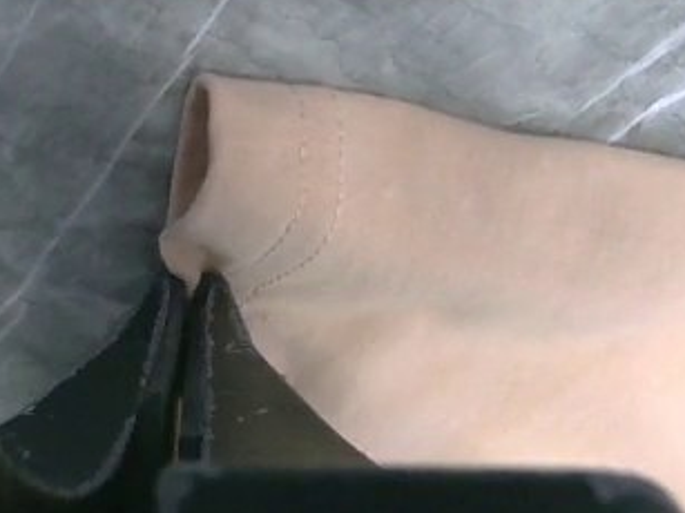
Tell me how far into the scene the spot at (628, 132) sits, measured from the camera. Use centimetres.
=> 17.7 centimetres
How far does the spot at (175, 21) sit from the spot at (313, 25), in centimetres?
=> 2.2 centimetres
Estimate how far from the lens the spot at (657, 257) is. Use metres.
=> 0.190 metres
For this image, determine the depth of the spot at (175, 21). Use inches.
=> 4.9 inches
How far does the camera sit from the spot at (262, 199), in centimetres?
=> 14.0 centimetres
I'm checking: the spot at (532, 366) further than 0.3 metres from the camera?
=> no
